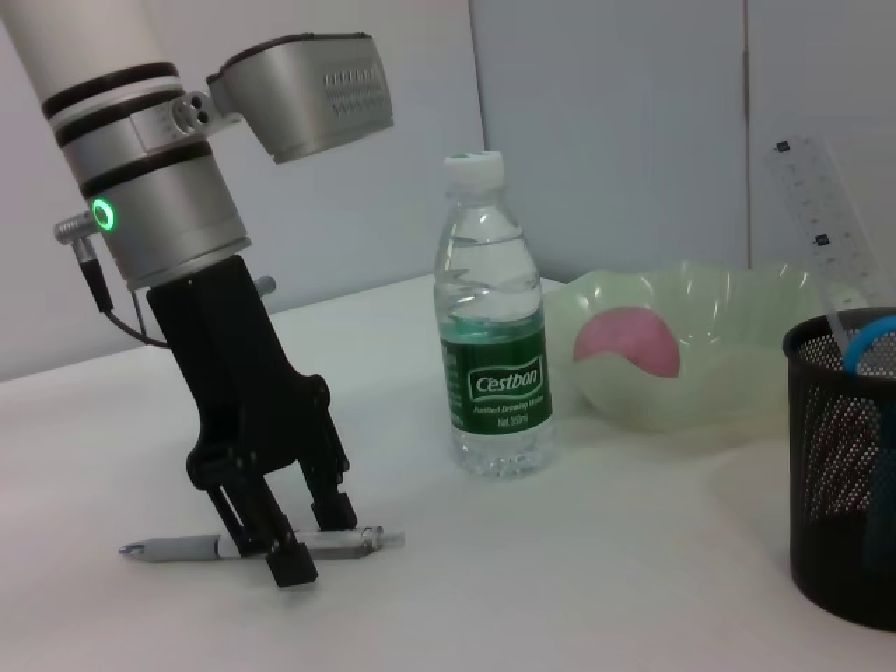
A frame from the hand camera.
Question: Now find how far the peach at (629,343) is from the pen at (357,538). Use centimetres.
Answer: I'd say 20.9 centimetres.

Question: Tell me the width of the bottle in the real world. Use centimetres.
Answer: About 5.7 centimetres, judging by the image.

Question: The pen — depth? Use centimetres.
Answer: 42.5 centimetres, roughly.

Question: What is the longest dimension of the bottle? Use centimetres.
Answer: I'd guess 17.9 centimetres.

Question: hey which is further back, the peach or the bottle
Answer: The peach is the farther one.

